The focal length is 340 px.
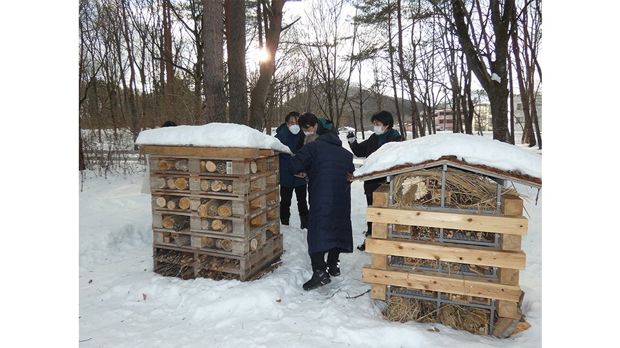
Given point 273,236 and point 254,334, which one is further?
point 273,236

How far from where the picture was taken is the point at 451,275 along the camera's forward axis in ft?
10.9

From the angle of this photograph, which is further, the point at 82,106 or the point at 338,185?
the point at 82,106

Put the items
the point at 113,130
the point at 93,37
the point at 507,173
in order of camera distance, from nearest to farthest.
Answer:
the point at 507,173 → the point at 113,130 → the point at 93,37

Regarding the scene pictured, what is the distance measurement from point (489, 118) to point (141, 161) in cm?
3162

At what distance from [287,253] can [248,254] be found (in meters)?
1.14

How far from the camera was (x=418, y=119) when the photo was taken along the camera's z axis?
1795cm

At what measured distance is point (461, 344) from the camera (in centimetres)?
296

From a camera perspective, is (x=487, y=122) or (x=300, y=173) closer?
(x=300, y=173)

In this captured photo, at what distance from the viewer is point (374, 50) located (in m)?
21.2

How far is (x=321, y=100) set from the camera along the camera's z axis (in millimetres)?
26344

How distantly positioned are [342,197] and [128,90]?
69.7 ft

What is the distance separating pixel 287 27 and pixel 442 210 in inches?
311

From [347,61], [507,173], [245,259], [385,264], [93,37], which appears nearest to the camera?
[507,173]

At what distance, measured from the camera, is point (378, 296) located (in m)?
3.50

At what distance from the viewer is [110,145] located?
1115cm

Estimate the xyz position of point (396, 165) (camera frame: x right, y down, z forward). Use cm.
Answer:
(84, -8, 324)

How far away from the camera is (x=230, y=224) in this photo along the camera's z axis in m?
4.25

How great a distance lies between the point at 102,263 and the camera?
5004 millimetres

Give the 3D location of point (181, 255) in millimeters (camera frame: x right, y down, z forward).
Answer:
(-1733, 1096, 4539)

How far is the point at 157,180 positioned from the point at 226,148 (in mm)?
1117

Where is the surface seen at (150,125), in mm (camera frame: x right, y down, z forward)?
(-6097, -1867, 12859)

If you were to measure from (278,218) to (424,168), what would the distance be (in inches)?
96.9
